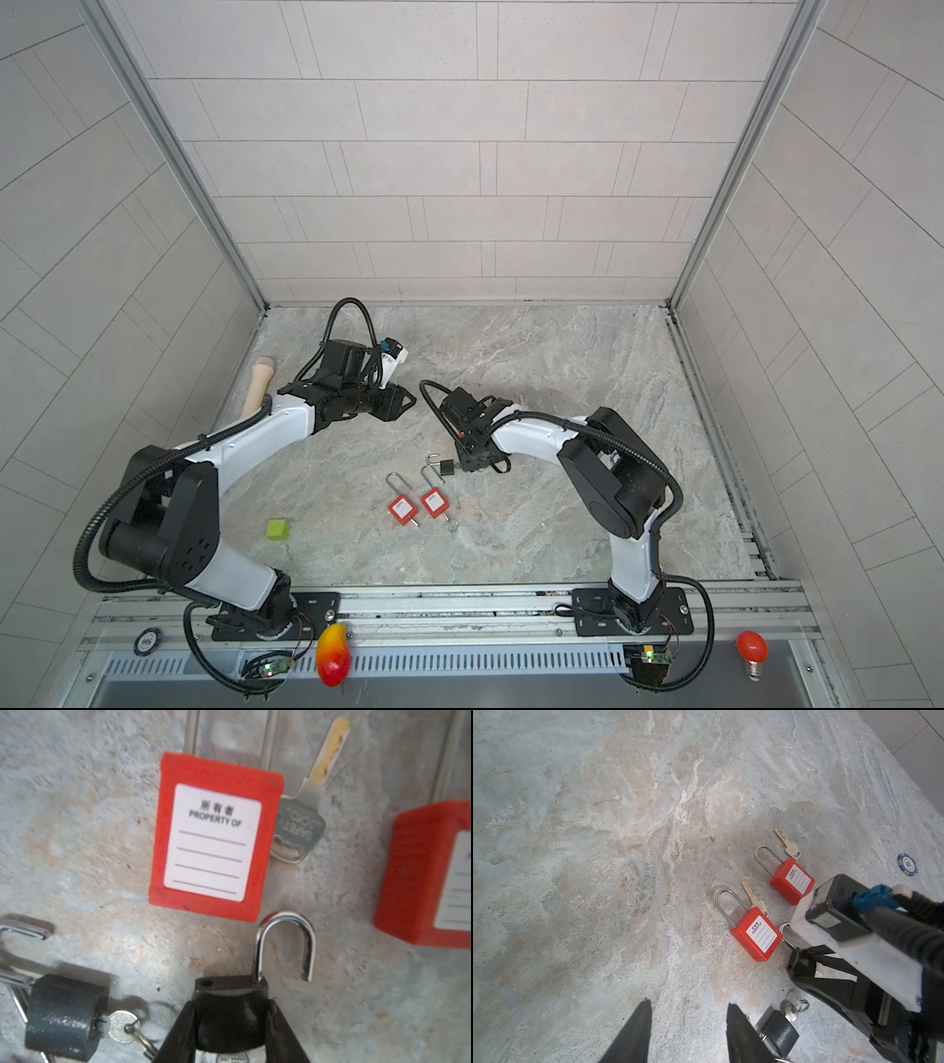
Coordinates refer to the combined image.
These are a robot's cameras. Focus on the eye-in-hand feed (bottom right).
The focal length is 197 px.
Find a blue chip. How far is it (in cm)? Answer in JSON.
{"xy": [907, 865], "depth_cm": 34.6}
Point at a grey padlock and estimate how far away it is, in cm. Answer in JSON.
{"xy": [779, 1031], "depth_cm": 20.7}
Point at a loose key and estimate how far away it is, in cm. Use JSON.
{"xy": [753, 897], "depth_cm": 25.4}
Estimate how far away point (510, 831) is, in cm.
20.6
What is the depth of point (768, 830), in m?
0.293
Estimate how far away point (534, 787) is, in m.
0.225
